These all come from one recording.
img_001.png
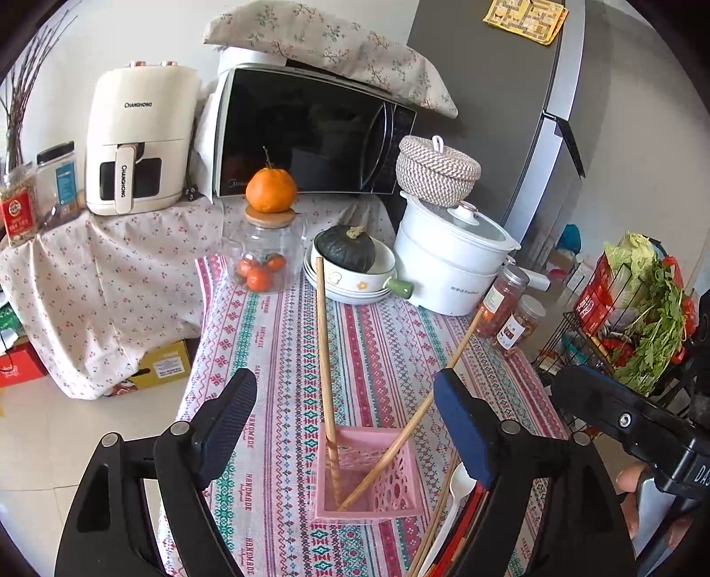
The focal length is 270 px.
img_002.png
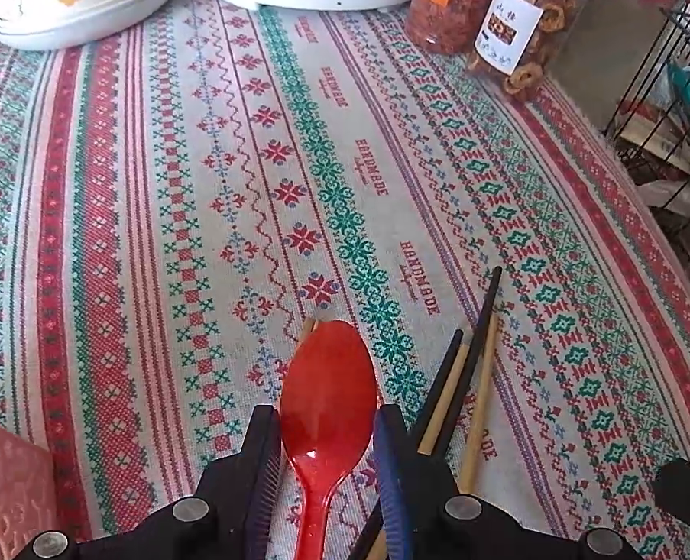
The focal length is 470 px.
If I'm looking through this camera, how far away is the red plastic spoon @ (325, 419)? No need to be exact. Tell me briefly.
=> From where the picture was taken, the red plastic spoon @ (325, 419) is about 12 cm away.
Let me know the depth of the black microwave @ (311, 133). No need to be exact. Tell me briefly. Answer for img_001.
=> In camera coordinates, the black microwave @ (311, 133) has a depth of 47 cm.
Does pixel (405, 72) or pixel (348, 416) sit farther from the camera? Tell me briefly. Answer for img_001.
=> Depth comparison of pixel (405, 72) and pixel (348, 416): the farther is pixel (405, 72).
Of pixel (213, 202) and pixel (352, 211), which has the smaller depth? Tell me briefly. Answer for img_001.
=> Weighing pixel (213, 202) against pixel (352, 211) for camera distance, the nearer is pixel (213, 202).
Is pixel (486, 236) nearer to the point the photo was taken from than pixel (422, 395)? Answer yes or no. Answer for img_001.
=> no
